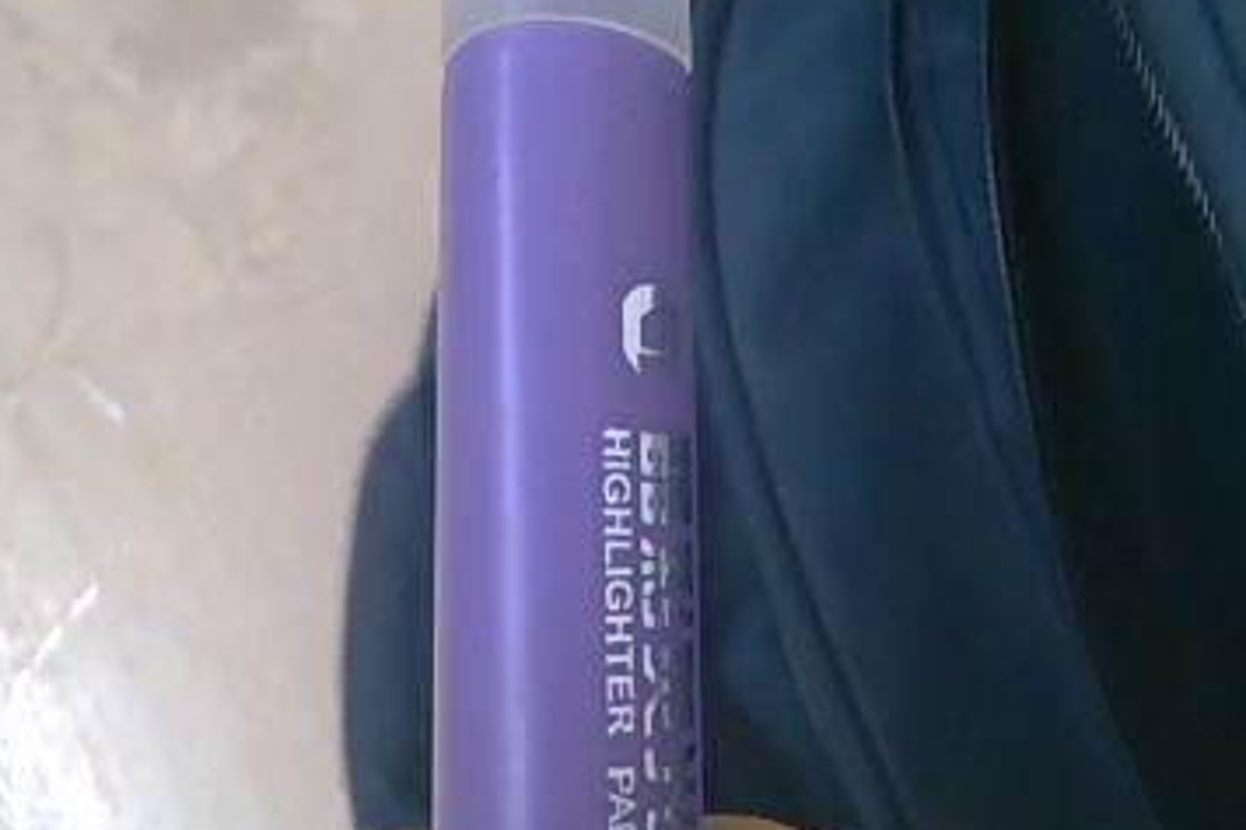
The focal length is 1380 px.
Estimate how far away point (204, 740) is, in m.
0.247
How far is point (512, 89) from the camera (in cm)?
7.6
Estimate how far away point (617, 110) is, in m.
0.077
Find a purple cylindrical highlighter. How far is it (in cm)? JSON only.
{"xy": [568, 786], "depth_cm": 7.1}
